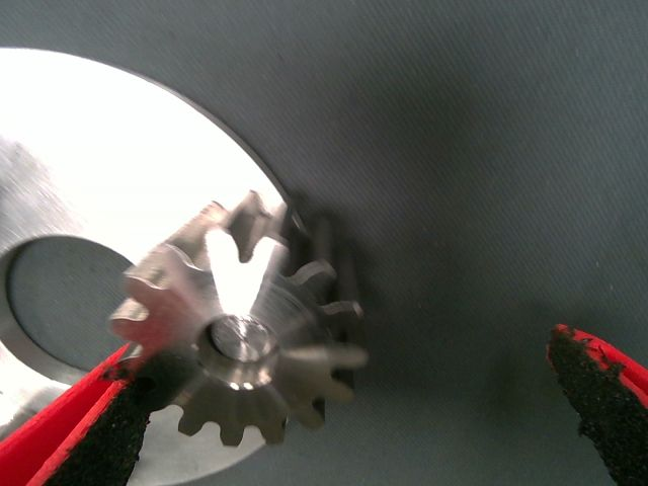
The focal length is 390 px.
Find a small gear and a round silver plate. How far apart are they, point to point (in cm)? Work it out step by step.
Small gear: pixel (241, 346), depth ≈ 8.0 cm
Round silver plate: pixel (111, 161), depth ≈ 9.4 cm
Gap across the image ≈ 5.4 cm
Depth gap = 9.4 - 8.0 = 1.4 cm
Total distance = √(gap across the image² + depth gap²) = √(5.4² + 1.4²) = 5.6 cm
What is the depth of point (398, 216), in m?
0.109
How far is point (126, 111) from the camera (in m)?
0.090
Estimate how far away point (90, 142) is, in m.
0.092
